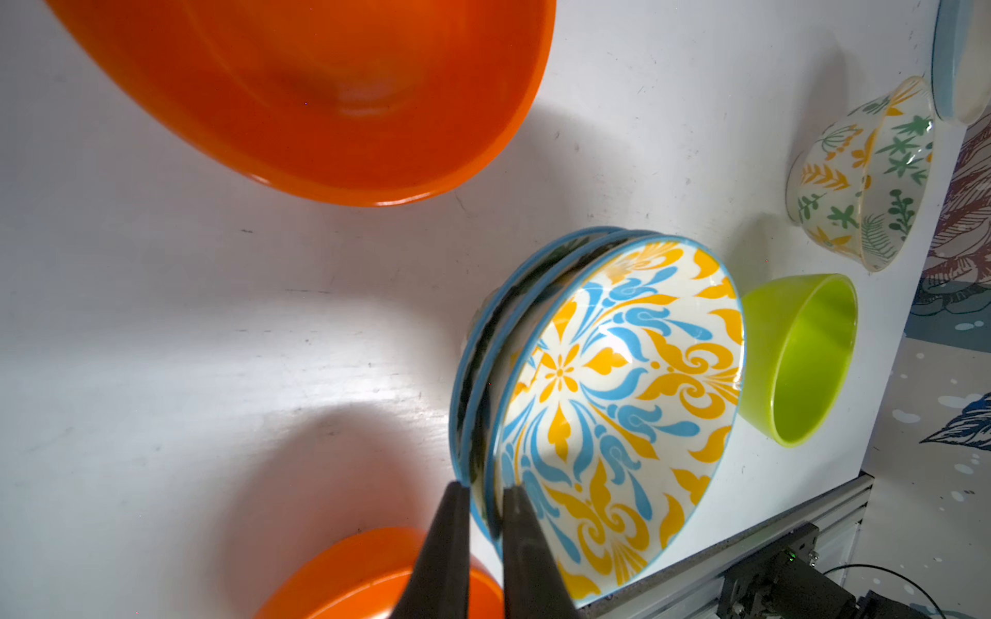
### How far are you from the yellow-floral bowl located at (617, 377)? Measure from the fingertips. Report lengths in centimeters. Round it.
9 centimeters

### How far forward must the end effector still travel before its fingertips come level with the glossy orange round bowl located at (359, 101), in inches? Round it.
3 inches

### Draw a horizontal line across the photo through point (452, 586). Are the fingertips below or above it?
above

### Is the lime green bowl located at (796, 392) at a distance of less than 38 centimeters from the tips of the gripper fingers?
yes

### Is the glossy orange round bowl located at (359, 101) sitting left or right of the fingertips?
left

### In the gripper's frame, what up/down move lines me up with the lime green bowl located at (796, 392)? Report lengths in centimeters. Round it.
down 9 centimeters

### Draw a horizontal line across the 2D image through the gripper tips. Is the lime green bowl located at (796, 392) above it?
yes

